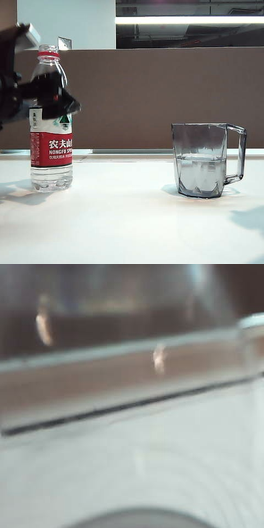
<question>What depth does the camera see the spot at pixel <186, 385> at (meters)? Tell me briefly.</question>
<answer>The depth is 0.448 metres.</answer>
<question>What is the true 3D distance from the blurred bottle at <131, 484> to the spot at pixel <95, 388> (meters)? Tell me briefly.</question>
<answer>~0.165 metres</answer>
<question>the depth at the spot at pixel <242, 483> (meters)? Tell me briefly.</question>
<answer>It's about 0.309 metres away.</answer>
